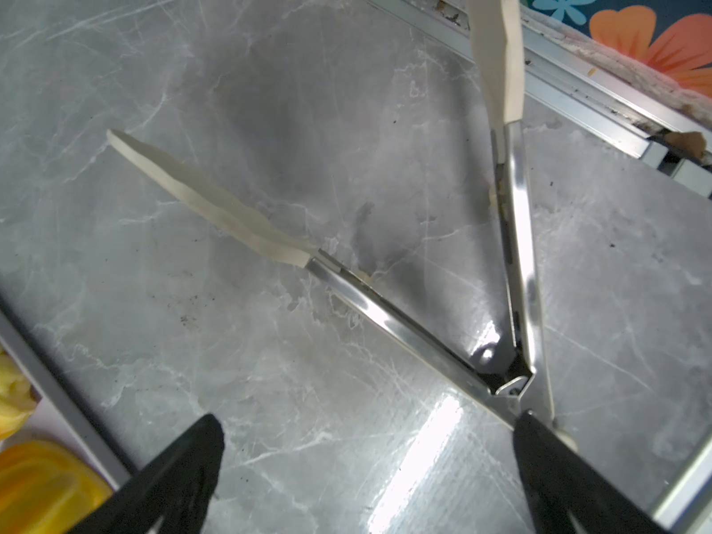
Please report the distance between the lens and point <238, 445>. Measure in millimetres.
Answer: 186 mm
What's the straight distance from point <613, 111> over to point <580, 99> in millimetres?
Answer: 17 mm
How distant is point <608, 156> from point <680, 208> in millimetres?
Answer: 41 mm
